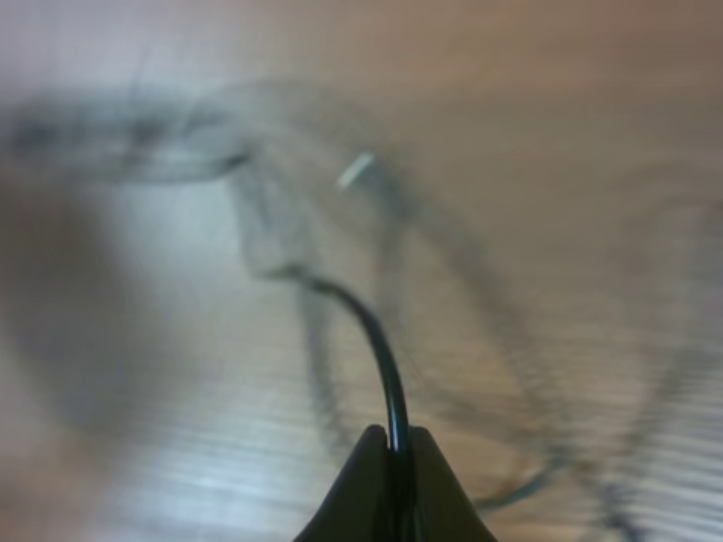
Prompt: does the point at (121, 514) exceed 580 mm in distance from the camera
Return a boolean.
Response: False

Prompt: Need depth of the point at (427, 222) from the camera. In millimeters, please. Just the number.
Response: 257

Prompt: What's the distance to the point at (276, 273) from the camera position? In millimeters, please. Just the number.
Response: 279

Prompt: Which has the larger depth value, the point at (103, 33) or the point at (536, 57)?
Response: point at (103, 33)

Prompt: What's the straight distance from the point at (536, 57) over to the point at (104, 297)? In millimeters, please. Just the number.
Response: 282

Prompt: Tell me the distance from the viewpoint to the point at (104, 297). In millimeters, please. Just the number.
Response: 308

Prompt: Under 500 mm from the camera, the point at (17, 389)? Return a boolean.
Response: True

